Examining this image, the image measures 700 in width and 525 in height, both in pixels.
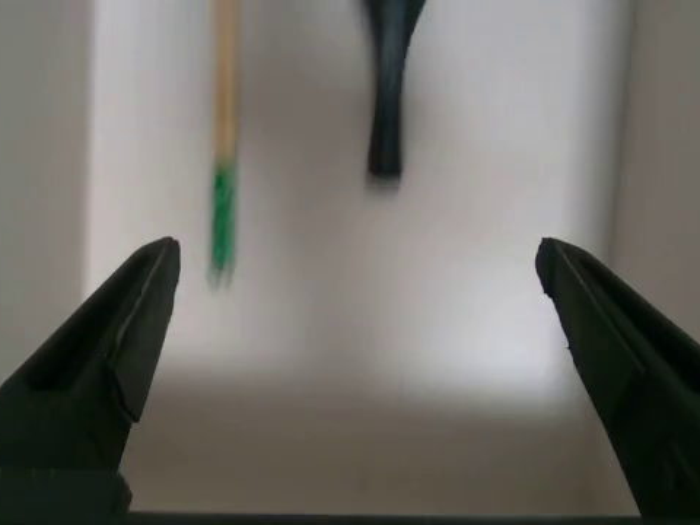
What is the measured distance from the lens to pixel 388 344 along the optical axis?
0.32 m

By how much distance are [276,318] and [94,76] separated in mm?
196

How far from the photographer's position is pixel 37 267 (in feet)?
0.84

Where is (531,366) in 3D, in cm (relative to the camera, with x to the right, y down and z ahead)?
(11.8, 6.8, 31.5)

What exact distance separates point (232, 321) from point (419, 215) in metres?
0.15

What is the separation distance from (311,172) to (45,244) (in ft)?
0.55

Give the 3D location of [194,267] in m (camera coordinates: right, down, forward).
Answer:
(-0.107, 0.003, 0.320)

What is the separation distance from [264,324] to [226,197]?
0.09 m

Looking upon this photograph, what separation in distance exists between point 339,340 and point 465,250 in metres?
0.10

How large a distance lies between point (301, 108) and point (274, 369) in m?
0.18

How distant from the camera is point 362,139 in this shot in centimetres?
31.3

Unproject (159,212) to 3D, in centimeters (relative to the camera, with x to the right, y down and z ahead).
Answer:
(-12.7, -3.3, 30.7)

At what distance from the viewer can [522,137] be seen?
312 millimetres

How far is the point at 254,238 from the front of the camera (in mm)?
321

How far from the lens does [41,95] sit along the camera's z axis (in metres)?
0.25

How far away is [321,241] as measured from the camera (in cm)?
32.4

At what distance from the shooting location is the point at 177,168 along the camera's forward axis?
0.30 meters

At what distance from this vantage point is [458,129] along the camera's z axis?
0.31m
